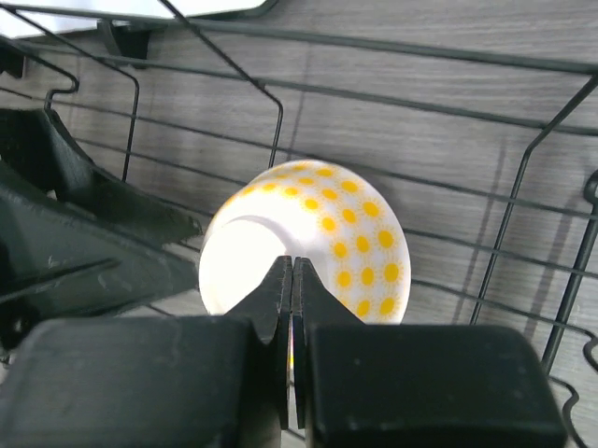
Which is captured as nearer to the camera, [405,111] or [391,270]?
[391,270]

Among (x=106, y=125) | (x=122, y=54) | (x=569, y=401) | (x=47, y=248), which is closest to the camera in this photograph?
(x=47, y=248)

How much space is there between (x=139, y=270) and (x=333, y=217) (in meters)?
0.09

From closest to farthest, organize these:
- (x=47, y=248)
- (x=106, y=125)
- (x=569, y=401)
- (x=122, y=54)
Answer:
(x=47, y=248)
(x=569, y=401)
(x=122, y=54)
(x=106, y=125)

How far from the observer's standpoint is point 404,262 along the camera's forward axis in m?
0.17

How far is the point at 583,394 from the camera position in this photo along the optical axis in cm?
18.6

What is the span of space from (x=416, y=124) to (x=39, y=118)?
218 mm

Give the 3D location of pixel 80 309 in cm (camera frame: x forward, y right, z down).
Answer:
(16.0, -9.7, 3.8)

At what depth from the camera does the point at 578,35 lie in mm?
184

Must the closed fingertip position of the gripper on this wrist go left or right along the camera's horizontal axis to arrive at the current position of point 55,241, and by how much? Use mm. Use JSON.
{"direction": "left", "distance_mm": 99}

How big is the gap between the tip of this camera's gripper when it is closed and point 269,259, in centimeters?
1.0

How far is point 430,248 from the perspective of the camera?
0.21 m

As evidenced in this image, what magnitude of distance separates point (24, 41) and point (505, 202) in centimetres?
38.9

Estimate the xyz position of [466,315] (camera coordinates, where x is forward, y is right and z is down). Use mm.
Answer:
(205, 94, 52)

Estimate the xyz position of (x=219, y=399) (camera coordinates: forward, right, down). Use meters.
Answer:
(0.032, -0.007, 0.015)

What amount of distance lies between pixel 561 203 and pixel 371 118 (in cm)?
11.2

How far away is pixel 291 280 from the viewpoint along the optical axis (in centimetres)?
11.6

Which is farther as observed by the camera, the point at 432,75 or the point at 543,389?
the point at 432,75

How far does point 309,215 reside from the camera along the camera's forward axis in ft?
0.51

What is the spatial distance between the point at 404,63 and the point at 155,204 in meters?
0.18

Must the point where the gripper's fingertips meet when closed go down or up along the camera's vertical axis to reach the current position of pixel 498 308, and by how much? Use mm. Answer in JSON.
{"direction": "down", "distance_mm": 29}

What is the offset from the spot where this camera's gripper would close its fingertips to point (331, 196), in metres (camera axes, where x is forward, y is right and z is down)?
(0.015, 0.017, -0.030)

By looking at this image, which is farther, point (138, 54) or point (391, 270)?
point (138, 54)

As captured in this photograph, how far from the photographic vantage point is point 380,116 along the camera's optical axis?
0.22 m

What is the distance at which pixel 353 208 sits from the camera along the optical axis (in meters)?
0.17

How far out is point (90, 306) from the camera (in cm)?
16.1

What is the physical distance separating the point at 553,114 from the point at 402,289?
0.12m
